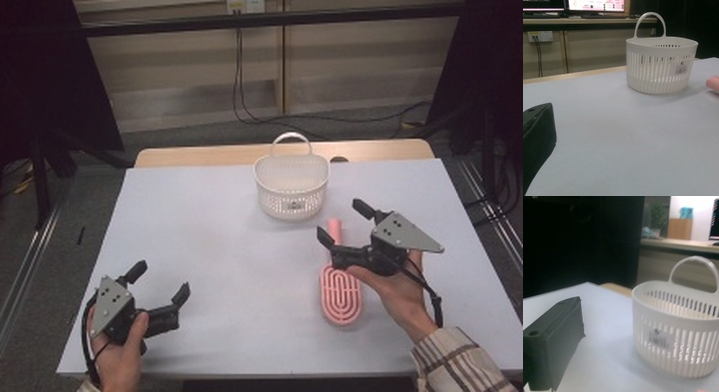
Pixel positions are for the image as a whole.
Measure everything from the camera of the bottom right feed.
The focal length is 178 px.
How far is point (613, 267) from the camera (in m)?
1.54
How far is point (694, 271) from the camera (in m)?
1.47
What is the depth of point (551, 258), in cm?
137.5
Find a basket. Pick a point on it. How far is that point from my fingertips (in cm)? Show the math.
Where the fingertips would meet: pixel (654, 303), depth ≈ 11.2 cm
Basket: pixel (683, 331), depth ≈ 21.9 cm
Forward = object depth - fingertip depth = 21.9 - 11.2 = 10.7 cm
Right of the fingertips ≈ 4.4 cm
Down from the fingertips ≈ 4.0 cm
Distance = sqrt(forward^2 + right^2 + down^2) = sqrt(10.7^2 + 4.4^2 + 4.0^2) = 12.2 cm
